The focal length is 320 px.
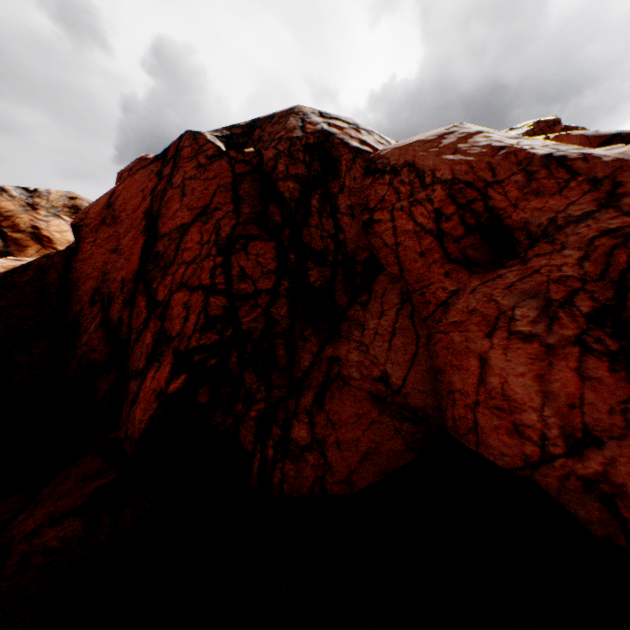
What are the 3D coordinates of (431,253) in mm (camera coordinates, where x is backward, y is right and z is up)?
(-8414, 3116, 1643)

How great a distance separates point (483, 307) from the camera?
686 cm

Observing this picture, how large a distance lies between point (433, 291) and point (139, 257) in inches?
346

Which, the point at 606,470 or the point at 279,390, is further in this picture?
the point at 279,390

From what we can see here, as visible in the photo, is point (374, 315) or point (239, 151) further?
point (239, 151)

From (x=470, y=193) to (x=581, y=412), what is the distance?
566 centimetres

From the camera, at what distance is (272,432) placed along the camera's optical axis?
6699mm

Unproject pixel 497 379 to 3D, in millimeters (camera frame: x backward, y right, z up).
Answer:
(-5988, 3471, -1226)

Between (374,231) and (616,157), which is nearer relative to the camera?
(616,157)

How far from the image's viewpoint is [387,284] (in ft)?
29.1

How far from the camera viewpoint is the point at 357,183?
1020 centimetres

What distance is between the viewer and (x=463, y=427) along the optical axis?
21.0 ft

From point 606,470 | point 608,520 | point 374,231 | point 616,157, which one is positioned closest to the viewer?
point 608,520

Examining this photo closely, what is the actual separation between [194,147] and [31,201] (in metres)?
37.0

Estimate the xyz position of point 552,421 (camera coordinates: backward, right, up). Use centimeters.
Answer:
(-508, 383, -172)

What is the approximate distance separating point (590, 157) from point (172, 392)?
10.6 m

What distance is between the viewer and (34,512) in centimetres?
583

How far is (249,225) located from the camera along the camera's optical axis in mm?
8836

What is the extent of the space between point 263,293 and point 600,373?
6.78 m

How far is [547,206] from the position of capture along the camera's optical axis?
7.06m

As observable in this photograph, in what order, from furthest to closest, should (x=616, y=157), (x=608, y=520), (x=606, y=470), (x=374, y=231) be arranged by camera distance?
(x=374, y=231) > (x=616, y=157) > (x=606, y=470) > (x=608, y=520)

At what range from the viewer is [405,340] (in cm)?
796

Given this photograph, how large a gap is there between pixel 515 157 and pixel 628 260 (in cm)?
388
